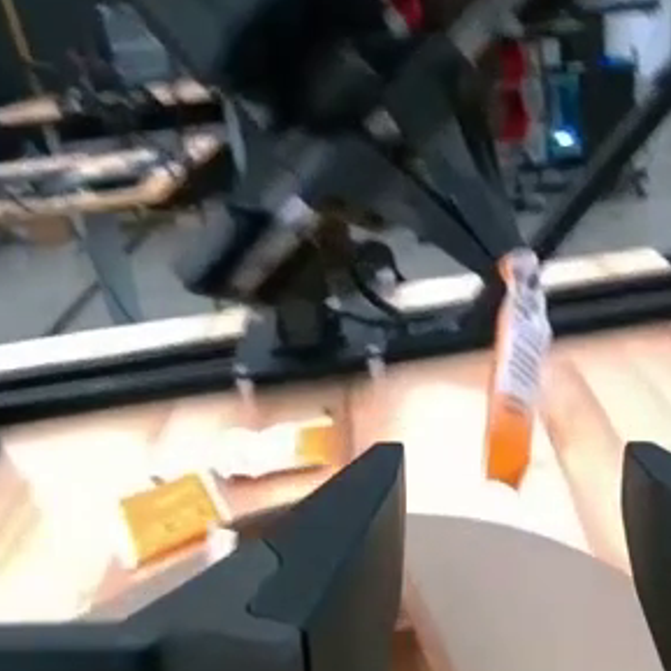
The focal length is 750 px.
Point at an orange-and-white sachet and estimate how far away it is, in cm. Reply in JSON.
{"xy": [523, 330], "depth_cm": 22.8}
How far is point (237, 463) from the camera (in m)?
0.52
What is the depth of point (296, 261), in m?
0.29
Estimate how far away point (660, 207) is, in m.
3.30
